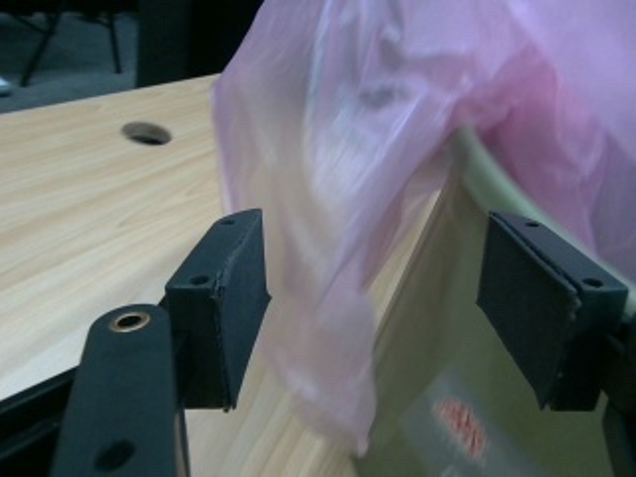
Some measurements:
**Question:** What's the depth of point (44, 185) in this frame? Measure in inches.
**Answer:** 14.2 inches

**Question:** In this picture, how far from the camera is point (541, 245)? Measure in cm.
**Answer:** 8.2 centimetres

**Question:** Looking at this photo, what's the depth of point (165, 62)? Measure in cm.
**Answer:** 151.7 centimetres

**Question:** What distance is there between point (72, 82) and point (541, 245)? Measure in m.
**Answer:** 2.121 metres

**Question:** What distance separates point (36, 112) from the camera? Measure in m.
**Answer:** 0.437 metres

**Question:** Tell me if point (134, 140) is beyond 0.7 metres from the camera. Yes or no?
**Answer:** No

